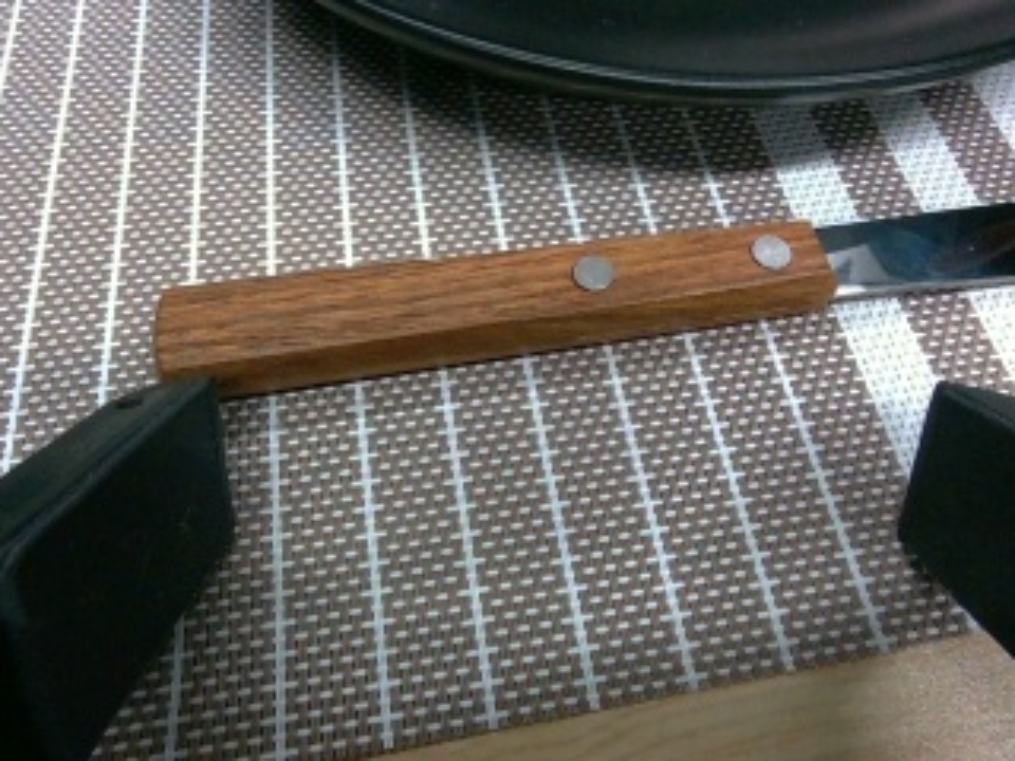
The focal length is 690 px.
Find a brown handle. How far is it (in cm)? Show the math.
Location: (312, 328)
Edges: (155, 347), (829, 270)
Span in pixels = sqrt((829 - 155)^2 + (347 - 270)^2) = 678 px
Physical span: about 9.8 cm
Distance = focal length * physical span / span in pixels = 690 * 9.8 / 678 = 10.0 cm
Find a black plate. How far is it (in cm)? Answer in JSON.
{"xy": [737, 52], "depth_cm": 10.8}
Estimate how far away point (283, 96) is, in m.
0.130
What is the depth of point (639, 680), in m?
0.087
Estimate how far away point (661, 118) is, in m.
0.128
